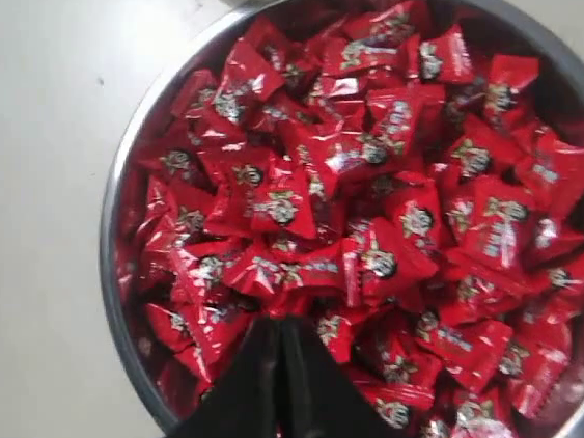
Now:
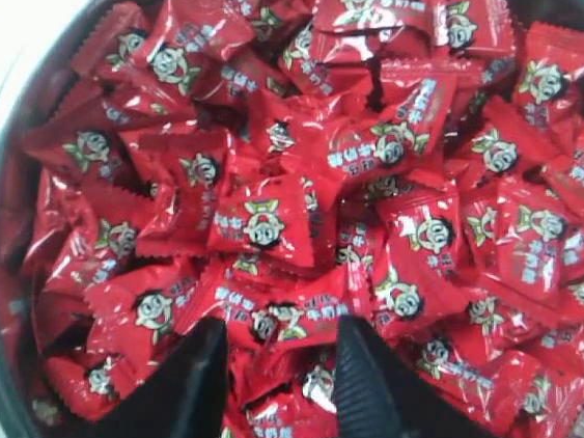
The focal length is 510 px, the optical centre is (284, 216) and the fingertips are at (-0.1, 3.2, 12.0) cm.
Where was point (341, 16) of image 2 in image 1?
[342, 64]
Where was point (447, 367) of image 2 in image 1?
[435, 333]
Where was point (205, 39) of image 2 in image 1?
[249, 87]
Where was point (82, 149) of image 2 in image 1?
[171, 160]
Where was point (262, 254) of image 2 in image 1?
[283, 230]
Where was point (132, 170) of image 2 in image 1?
[206, 178]
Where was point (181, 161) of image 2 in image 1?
[232, 168]
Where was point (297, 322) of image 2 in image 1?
[296, 271]
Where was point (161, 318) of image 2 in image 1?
[214, 273]
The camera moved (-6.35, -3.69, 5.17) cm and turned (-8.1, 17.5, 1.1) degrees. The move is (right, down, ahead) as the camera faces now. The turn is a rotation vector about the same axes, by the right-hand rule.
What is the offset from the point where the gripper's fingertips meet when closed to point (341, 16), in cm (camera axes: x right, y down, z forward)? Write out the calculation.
In image 1: (342, 64)
Lens distortion: small
Corrected for the turn = (342, 64) rotated by (8.1, -17.5, -1.1) degrees = (179, -21)
Shift in x = 179 - 341 = -162 px
Pixels from centre = 179 - 284 = -105 px
Depth = (focal length * move right - pixels from centre * move ahead) / shift = (510 * (-6.35) - (-105) * 5.17) / (-162) = (-3238.5 - (-542.85)) / (-162) = -2695.65 / (-162) = 16.6 cm
Right of the camera = (x - centre x) * depth / focal length = (341 - 284) * 16.6 / 510 = 1.9 cm
Down from the camera = (y - centre y) * depth / focal length = (16 - 216) * 16.6 / 510 = -6.5 cm
Offset = (right, down, depth) - fingertips = (1.9, -6.5, 16.6) - (-0.1, 3.2, 12.0) = (2.0, -9.7, 4.6) cm
Is that point where the fingertips would close? no
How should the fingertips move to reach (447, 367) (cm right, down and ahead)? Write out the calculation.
In image 1: (435, 333)
Lens distortion: small
Corrected for the turn = (435, 333) rotated by (8.1, -17.5, -1.1) degrees = (275, 254)
Shift in x = 275 - 447 = -172 px
Pixels from centre = 275 - 284 = -9 px
Depth = (focal length * move right - pixels from centre * move ahead) / shift = (510 * (-6.35) - (-9) * 5.17) / (-172) = (-3238.5 - (-46.53)) / (-172) = -3191.97 / (-172) = 18.6 cm
Right of the camera = (x - centre x) * depth / focal length = (447 - 284) * 18.6 / 510 = 5.9 cm
Down from the camera = (y - centre y) * depth / focal length = (367 - 216) * 18.6 / 510 = 5.5 cm
Offset = (right, down, depth) - fingertips = (5.9, 5.5, 18.6) - (-0.1, 3.2, 12.0) = (6.0, 2.3, 6.6) cm
Is that point where the fingertips would close? no
